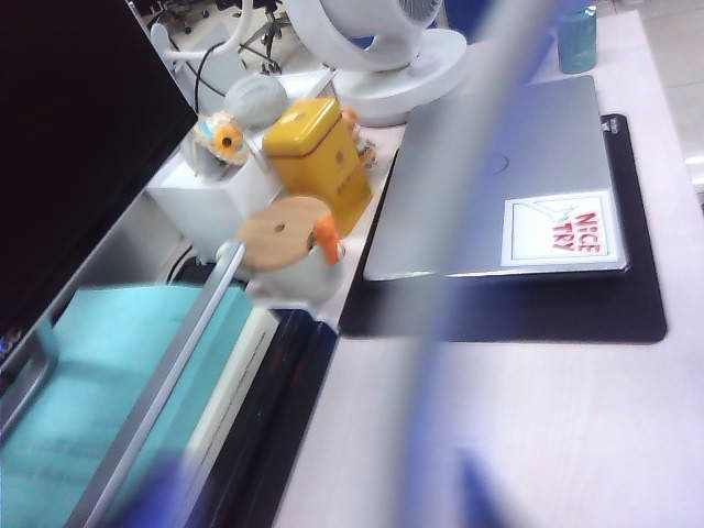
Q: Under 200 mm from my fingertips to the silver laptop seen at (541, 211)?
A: No.
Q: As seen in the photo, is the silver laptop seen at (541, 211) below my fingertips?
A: No.
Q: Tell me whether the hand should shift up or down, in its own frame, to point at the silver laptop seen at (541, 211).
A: Down.
